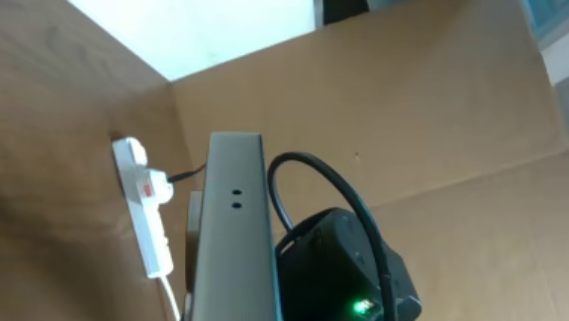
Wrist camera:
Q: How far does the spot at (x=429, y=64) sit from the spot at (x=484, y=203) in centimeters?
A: 31 centimeters.
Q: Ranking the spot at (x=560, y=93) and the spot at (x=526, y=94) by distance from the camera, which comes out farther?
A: The spot at (x=560, y=93).
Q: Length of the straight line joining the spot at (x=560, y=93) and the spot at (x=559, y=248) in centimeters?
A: 271 centimeters.
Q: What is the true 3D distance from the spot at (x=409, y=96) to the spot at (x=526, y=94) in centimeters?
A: 23 centimeters.
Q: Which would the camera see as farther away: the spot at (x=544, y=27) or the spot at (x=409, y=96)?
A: The spot at (x=544, y=27).
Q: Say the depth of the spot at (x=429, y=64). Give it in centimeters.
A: 105 centimeters.
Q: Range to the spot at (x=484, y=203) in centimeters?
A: 102 centimeters.
